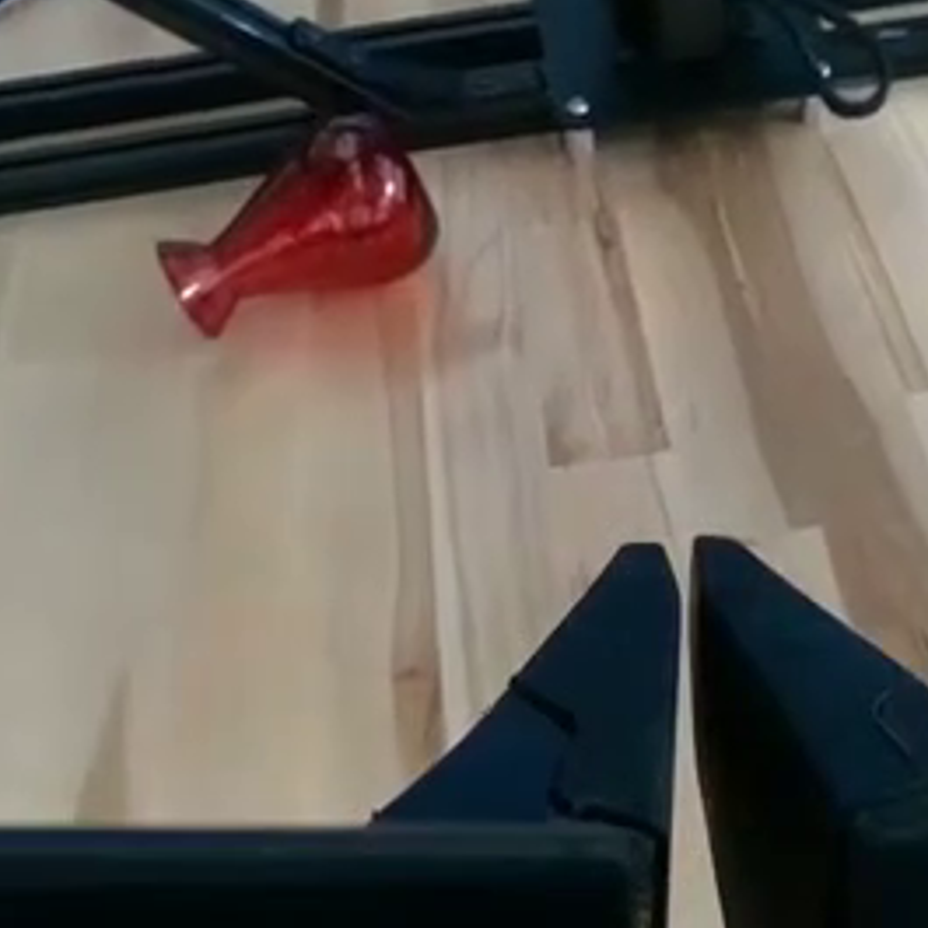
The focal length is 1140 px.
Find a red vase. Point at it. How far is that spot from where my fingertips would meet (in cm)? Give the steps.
Where the fingertips would meet: pixel (679, 587), depth ≈ 10.9 cm
Red vase: pixel (330, 232), depth ≈ 45.3 cm
Ahead = object depth - fingertip depth = 45.3 - 10.9 = 34.4 cm
Right of the fingertips ≈ -10.6 cm
Down from the fingertips ≈ -8.3 cm
Distance = sqrt(ahead^2 + right^2 + down^2) = sqrt(34.4^2 + (-10.6)^2 + (-8.3)^2) = 36.9 cm
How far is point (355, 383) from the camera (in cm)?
44.2
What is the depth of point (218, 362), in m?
0.454
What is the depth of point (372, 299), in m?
0.468
